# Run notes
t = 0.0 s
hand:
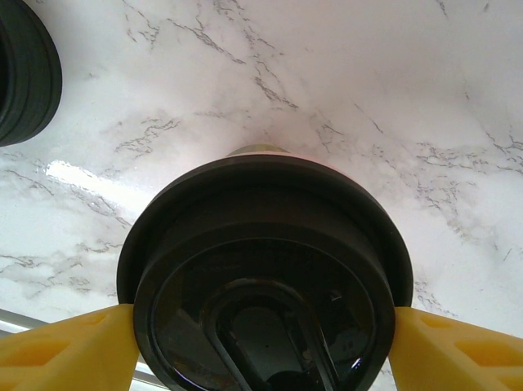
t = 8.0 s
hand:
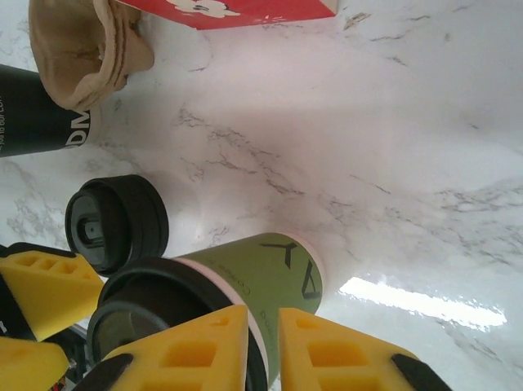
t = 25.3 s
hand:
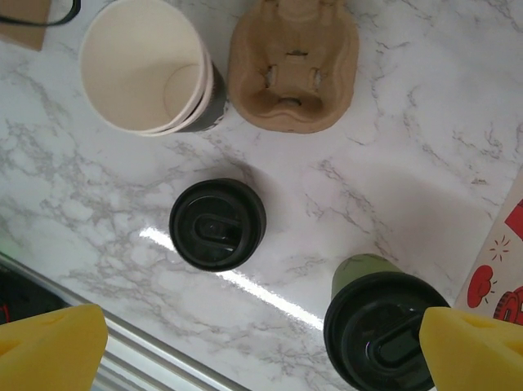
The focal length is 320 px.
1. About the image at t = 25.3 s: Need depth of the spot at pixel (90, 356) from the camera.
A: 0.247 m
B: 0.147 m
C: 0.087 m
C
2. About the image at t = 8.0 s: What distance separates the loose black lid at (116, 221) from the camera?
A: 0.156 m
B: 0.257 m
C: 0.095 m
B
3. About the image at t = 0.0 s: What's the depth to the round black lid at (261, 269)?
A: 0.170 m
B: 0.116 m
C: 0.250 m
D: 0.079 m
D
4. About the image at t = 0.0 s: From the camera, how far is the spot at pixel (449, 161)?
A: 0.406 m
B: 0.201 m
B
